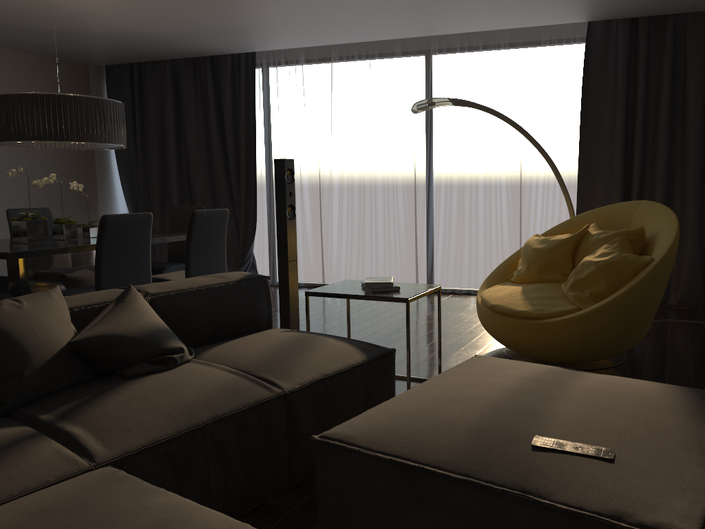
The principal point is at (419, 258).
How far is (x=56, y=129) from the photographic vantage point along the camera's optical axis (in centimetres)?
387

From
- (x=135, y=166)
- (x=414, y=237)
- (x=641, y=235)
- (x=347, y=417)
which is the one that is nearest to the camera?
(x=347, y=417)

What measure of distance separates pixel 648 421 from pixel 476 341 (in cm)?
262

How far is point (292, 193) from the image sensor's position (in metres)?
3.47

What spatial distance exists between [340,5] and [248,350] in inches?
125

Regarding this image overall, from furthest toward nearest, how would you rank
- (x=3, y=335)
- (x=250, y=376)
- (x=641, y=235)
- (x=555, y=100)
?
(x=555, y=100) → (x=641, y=235) → (x=250, y=376) → (x=3, y=335)

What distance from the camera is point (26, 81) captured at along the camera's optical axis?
6.15m

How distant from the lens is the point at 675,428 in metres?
1.71

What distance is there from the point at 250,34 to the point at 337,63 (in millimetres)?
1115

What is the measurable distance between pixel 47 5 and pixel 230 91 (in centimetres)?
216

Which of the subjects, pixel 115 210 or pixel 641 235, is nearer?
pixel 641 235

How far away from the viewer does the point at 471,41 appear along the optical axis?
19.7 feet

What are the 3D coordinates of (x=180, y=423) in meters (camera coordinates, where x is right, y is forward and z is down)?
(-0.72, 1.83, 0.50)

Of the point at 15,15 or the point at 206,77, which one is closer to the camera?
the point at 15,15

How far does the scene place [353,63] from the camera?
633cm

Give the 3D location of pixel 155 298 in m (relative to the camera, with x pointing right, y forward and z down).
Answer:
(-1.13, 2.59, 0.17)

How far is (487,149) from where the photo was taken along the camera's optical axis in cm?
608

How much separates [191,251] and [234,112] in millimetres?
3023

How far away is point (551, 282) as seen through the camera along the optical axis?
4004 millimetres

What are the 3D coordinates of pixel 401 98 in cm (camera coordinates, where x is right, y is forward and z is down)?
(-18, 622, -164)

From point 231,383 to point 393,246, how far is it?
4.40 metres

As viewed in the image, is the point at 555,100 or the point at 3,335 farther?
the point at 555,100

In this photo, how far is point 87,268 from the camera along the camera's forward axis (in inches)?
172
